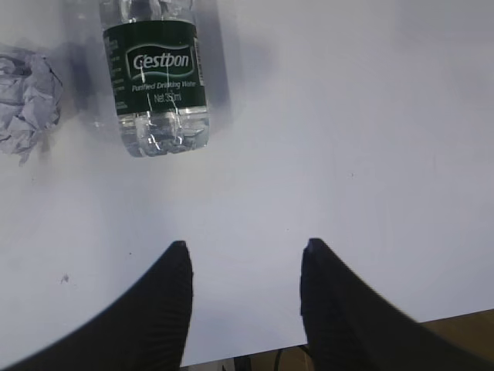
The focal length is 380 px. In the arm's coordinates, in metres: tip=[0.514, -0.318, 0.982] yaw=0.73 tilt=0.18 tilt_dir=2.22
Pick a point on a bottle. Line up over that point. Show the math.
Bottle: pixel (150, 35)
Going straight down, the gripper lands at: (236, 145)
Gap right in the picture ≈ -0.052 m
Gap up in the picture ≈ 0.076 m
Picture right, in the arm's axes = (cos(yaw), sin(yaw)) = (cos(0.73), sin(0.73)) = (0.745, 0.667)
Picture up, in the arm's axes = (-sin(yaw), cos(yaw)) = (-0.667, 0.745)
Move = gap right × picture right + gap up × picture up = -0.052 × (0.745, 0.667) + 0.076 × (-0.667, 0.745) = (-0.089, 0.022) m
Goal = tip + move = (0.514, -0.318) + (-0.089, 0.022) = (0.425, -0.296) m
Distance to move = √((-0.089)² + 0.022²) = 0.092 m
Lined up before the move (within 0.02 m)? 0.092 ≥ 0.02, so no
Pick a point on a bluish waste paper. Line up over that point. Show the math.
Bluish waste paper: pixel (29, 84)
Going straight down, the gripper lands at: (236, 145)
Gap right in the picture ≈ -0.131 m
Gap up in the picture ≈ 0.047 m
Picture right, in the arm's axes = (cos(yaw), sin(yaw)) = (cos(0.73), sin(0.73)) = (0.745, 0.667)
Picture up, in the arm's axes = (-sin(yaw), cos(yaw)) = (-0.667, 0.745)
Move = gap right × picture right + gap up × picture up = -0.131 × (0.745, 0.667) + 0.047 × (-0.667, 0.745) = (-0.129, -0.052) m
Goal = tip + move = (0.514, -0.318) + (-0.129, -0.052) = (0.385, -0.370) m
Distance to move = √((-0.129)² + (-0.052)²) = 0.139 m
Lined up before the move (within 0.02 m)? 0.139 ≥ 0.02, so no
